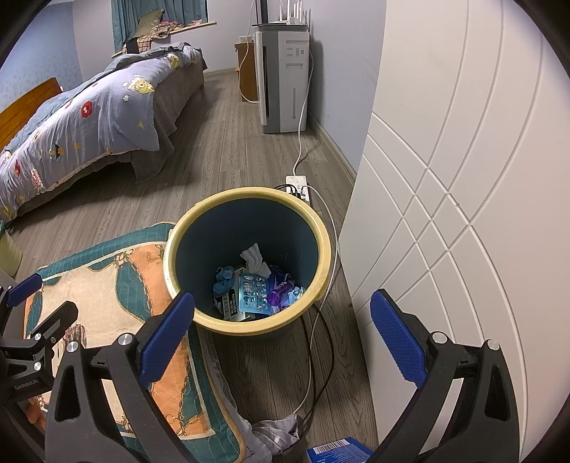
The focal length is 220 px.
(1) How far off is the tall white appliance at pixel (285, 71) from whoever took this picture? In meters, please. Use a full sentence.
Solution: The distance between the lens and the tall white appliance at pixel (285, 71) is 0.83 m.
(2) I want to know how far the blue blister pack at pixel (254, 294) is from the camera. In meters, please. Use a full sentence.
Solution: The blue blister pack at pixel (254, 294) lies at roughly 0.44 m from the camera.
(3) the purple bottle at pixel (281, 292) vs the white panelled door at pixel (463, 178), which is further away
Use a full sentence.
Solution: From the camera's viewpoint, the farther of the purple bottle at pixel (281, 292) and the white panelled door at pixel (463, 178) is the purple bottle.
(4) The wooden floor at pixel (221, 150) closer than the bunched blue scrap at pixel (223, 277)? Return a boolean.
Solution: False
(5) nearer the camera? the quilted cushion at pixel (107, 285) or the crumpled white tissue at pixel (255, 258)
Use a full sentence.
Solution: Between the quilted cushion at pixel (107, 285) and the crumpled white tissue at pixel (255, 258), the one more in the foreground is the quilted cushion.
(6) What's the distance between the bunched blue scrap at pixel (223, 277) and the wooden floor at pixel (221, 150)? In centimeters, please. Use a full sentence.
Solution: The 3D distance between the bunched blue scrap at pixel (223, 277) and the wooden floor at pixel (221, 150) comes to 75 cm.
